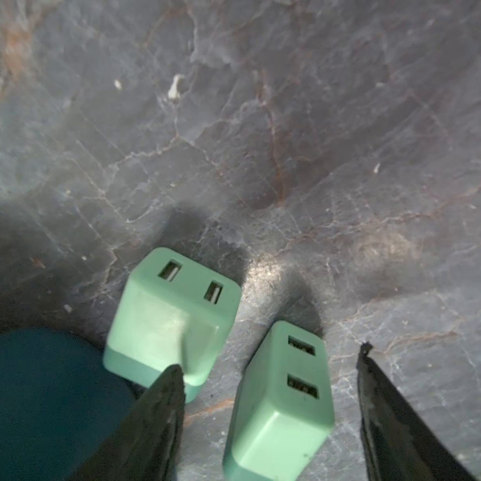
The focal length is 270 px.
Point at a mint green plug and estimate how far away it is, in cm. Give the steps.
Location: (178, 304)
Endpoints: (119, 301), (222, 346)
Size in pixels = sqrt((222 - 119)**2 + (346 - 301)**2) = 112 px
Physical size ~ 3.9 cm
Distance = focal length * physical size / size in pixels = 270 * 3.9 / 112 = 9.4 cm
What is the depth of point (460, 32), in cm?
7.7
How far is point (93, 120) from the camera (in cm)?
9.7
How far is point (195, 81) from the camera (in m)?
0.09
